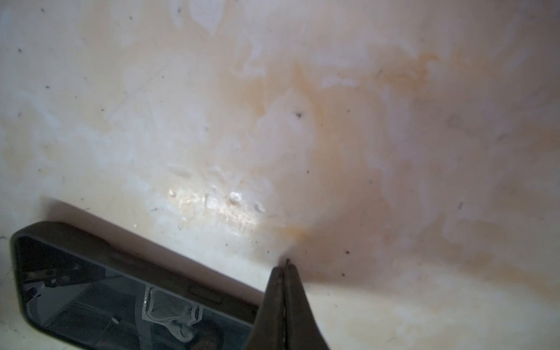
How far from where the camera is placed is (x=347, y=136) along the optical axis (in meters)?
0.07

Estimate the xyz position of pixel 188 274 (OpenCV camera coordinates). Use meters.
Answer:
(-0.051, 0.053, 0.106)

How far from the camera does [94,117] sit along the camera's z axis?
3.35 inches

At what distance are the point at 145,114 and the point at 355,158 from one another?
8.8cm

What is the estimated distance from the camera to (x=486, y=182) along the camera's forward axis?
7.4 centimetres

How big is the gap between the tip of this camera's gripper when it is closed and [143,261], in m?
0.07

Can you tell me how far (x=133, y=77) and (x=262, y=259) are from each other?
0.09 m

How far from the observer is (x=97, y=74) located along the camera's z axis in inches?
3.12

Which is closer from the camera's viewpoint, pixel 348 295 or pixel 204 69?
pixel 204 69

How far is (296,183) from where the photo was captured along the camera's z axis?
0.272 ft

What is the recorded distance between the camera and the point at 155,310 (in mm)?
109

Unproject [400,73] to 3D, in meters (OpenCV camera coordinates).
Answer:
(0.040, -0.031, 0.067)

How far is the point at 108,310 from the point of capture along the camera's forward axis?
11.4 centimetres

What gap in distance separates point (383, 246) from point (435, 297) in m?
0.04

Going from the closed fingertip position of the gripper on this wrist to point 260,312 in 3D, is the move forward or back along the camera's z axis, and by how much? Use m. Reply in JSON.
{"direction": "back", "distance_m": 0.028}

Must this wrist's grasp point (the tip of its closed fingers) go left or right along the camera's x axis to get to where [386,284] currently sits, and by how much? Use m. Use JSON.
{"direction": "right", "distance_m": 0.049}

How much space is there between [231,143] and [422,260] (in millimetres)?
95

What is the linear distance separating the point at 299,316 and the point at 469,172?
79 millimetres

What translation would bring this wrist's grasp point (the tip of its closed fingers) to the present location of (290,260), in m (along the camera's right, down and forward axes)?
(0.004, -0.010, 0.000)

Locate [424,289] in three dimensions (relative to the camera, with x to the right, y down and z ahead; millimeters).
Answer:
(65, 52, 91)

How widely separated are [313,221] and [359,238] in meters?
0.02

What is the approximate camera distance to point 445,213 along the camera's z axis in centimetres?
7.9

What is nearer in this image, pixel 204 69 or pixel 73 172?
pixel 204 69

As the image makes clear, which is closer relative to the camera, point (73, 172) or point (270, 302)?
point (270, 302)

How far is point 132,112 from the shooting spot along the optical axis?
82mm
